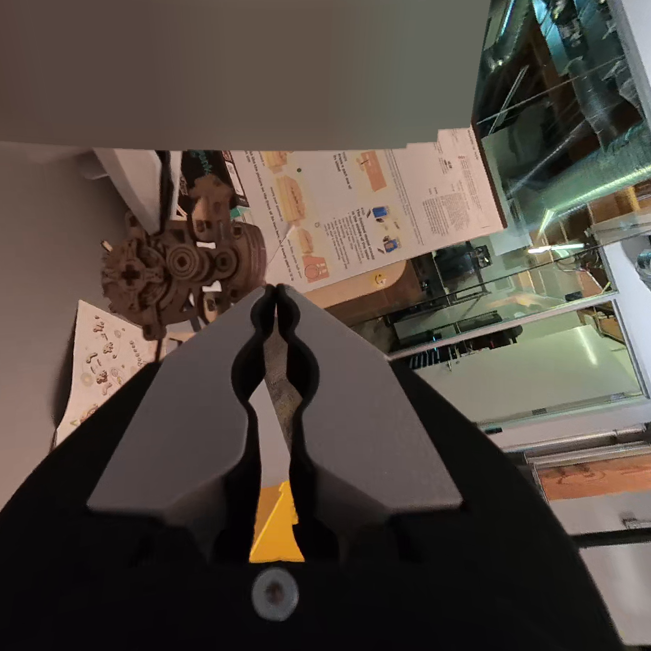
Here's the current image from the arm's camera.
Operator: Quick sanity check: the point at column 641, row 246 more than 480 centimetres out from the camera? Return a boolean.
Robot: False
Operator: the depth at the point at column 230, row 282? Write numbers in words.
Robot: Fifteen centimetres
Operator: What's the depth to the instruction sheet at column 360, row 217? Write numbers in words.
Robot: Sixty centimetres
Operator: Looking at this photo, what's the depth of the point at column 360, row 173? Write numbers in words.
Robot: Fifty-nine centimetres
